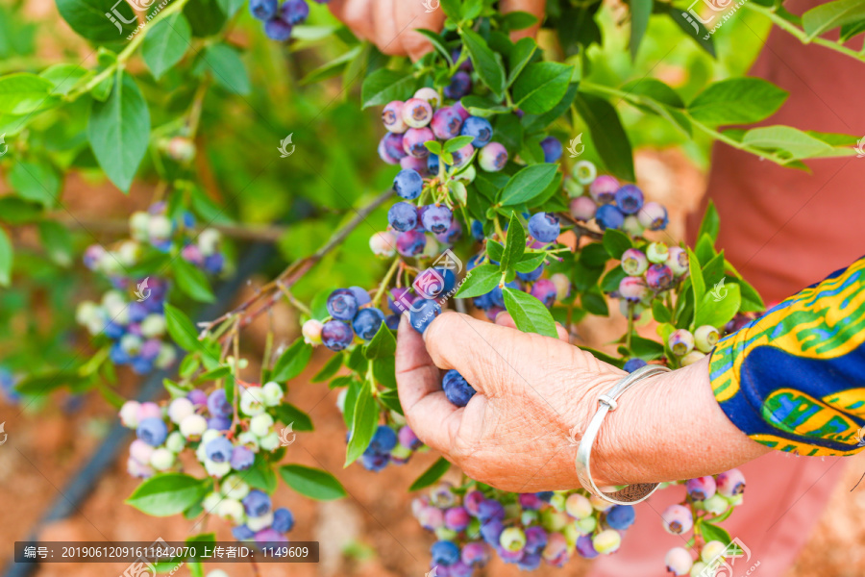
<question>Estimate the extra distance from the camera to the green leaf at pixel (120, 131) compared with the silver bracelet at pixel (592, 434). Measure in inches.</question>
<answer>3.6 inches</answer>
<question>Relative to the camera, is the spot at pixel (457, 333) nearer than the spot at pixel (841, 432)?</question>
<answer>No</answer>
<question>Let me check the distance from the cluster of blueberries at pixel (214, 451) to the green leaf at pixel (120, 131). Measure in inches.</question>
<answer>7.4 inches</answer>
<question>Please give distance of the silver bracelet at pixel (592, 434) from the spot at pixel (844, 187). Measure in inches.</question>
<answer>11.6 inches</answer>
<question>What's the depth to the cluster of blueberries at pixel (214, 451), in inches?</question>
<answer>17.1 inches</answer>
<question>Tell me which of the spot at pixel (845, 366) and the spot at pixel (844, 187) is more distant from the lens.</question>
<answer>The spot at pixel (844, 187)</answer>
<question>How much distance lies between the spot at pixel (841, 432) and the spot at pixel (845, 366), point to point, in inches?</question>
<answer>1.3 inches</answer>
